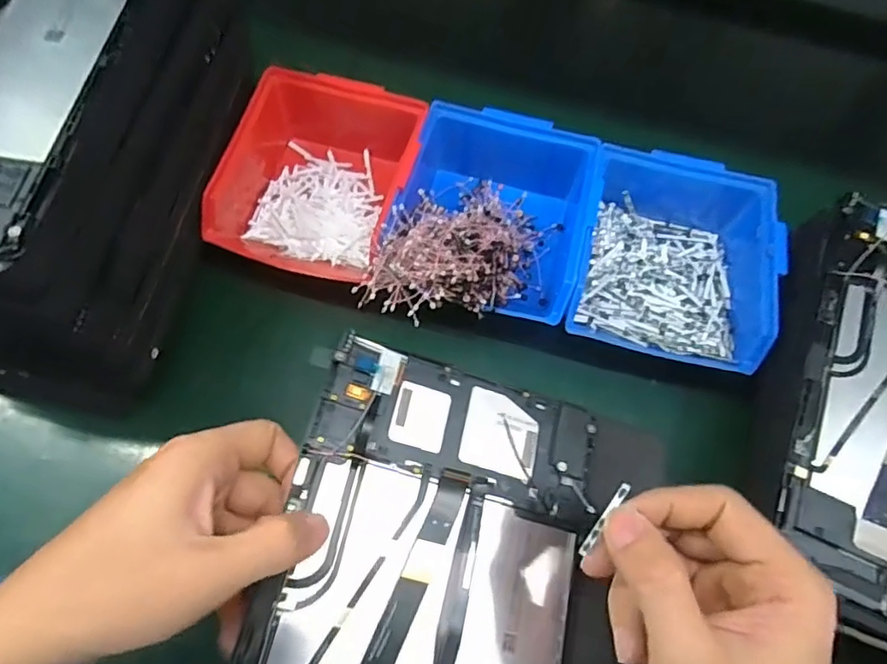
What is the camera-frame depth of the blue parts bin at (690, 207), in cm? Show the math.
Edge pixels: (585, 228), (786, 270)
Physical span across the line of sight ≈ 14.1 cm
Apparent span = √((786 − 585)² + (270 − 228)²) = 205 px
Focal length ≈ 570 px
Distance from the camera = focal length × physical span / apparent span = 570 × 14.1 / 205 = 39.2 cm
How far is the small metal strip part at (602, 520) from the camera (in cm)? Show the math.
Edge pixels: (629, 483), (580, 556)
Physical span across the line of sight ≈ 3.8 cm
Apparent span = √((629 − 580)² + (556 − 483)²) = 88 px
Distance from the camera = focal length × physical span / apparent span = 570 × 3.8 / 88 = 24.6 cm
